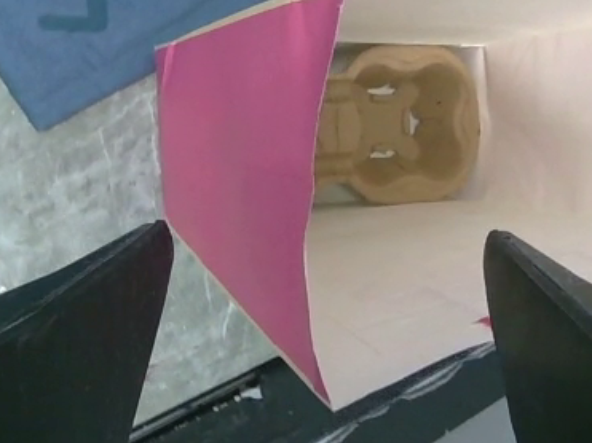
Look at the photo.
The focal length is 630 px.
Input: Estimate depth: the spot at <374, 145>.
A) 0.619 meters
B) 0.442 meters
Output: B
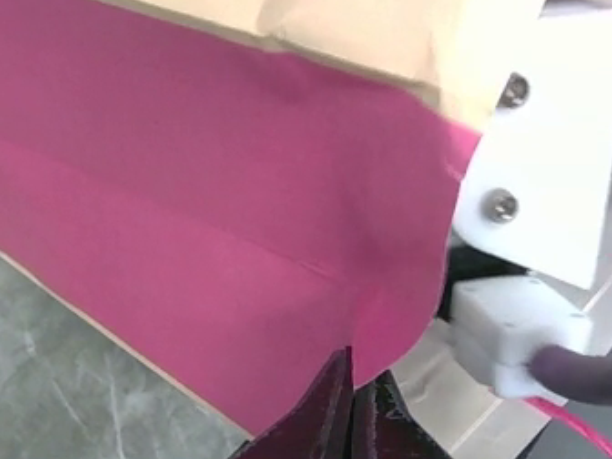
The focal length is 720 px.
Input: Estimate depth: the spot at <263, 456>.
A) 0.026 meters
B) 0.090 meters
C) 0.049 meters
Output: B
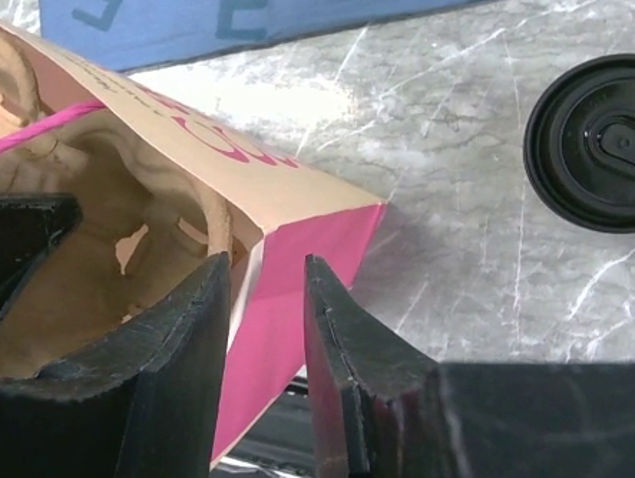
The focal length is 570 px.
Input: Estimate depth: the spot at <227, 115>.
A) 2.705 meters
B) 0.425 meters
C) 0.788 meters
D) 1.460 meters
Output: B
